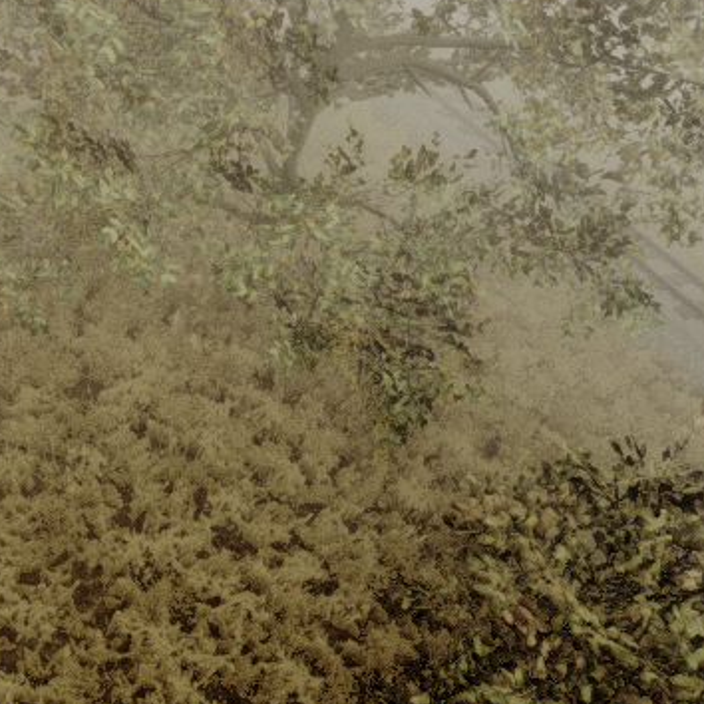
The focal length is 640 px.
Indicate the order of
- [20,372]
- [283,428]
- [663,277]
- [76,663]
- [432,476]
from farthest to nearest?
[663,277]
[432,476]
[283,428]
[20,372]
[76,663]

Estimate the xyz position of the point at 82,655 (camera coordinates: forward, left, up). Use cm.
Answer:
(580, 267, -300)

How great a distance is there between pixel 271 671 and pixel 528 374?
847 cm

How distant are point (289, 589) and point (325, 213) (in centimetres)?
425

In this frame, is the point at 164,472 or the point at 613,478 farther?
the point at 164,472

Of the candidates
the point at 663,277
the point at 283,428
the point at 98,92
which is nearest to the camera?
the point at 98,92

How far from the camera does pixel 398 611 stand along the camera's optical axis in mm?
8009

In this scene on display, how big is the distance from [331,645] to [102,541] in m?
2.90

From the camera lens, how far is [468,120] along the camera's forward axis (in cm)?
1999

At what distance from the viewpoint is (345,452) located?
9453 millimetres

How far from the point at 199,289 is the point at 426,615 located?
5.66 metres

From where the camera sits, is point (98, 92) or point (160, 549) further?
point (160, 549)

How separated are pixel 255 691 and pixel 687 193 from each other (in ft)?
76.7

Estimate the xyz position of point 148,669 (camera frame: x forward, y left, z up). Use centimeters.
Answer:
(596, 205, -318)

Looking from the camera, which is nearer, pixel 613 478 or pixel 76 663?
pixel 76 663

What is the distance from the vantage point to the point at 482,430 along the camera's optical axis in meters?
11.0

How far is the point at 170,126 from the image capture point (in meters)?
9.32

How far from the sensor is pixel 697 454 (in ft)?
42.0

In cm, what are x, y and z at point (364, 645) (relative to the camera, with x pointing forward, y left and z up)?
(713, -10, -333)

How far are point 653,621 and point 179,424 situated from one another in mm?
5673

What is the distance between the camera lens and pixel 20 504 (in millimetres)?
6619

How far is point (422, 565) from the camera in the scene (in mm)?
8382

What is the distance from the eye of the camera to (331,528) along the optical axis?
25.9 feet
